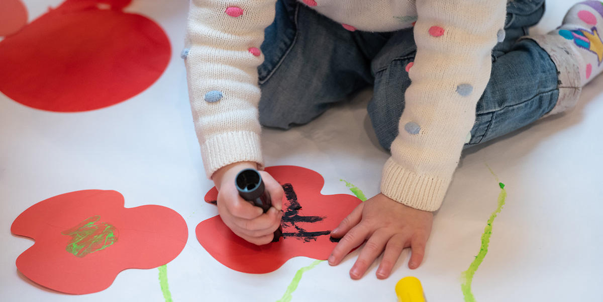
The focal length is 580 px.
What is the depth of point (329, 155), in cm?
71.4
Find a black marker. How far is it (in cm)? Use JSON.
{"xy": [255, 193], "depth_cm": 53.3}
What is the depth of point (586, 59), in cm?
73.3
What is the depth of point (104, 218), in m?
0.642
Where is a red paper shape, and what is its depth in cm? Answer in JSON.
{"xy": [95, 239], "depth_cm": 62.2}
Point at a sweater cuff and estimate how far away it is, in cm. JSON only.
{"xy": [413, 187], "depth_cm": 60.7}
